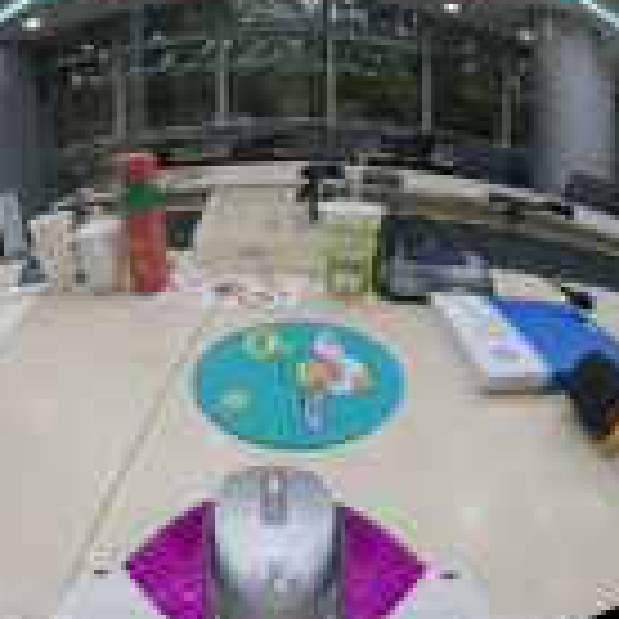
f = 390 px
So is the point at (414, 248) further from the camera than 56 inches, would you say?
No.

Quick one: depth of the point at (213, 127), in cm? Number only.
469.6

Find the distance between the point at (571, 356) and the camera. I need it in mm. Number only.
407

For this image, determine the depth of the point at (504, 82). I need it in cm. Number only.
423.9

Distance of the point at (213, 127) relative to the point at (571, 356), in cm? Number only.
519.1

